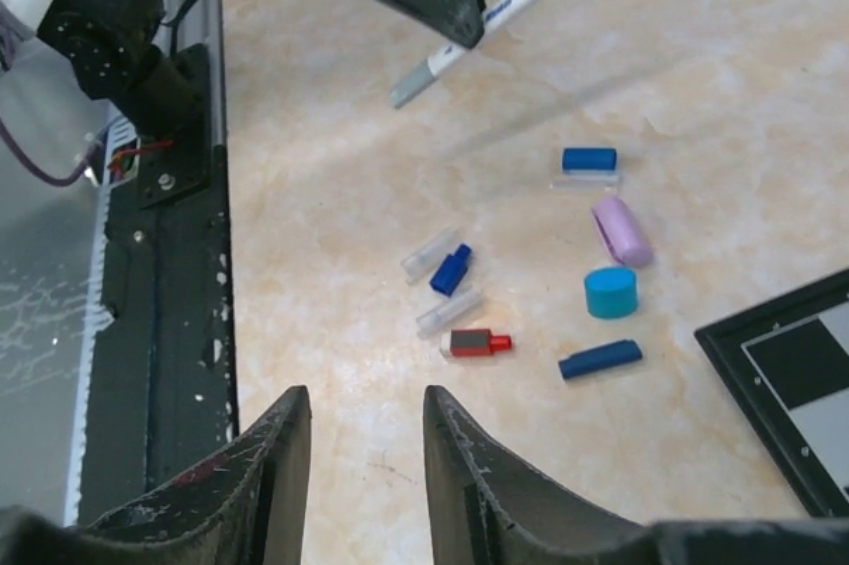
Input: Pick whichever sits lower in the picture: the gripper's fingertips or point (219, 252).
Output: the gripper's fingertips
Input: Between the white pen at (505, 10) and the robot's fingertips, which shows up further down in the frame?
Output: the robot's fingertips
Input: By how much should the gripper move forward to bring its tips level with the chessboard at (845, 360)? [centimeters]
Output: 7.7
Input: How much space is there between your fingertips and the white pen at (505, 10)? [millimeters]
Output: 234
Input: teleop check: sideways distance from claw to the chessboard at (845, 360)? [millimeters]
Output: right by 210
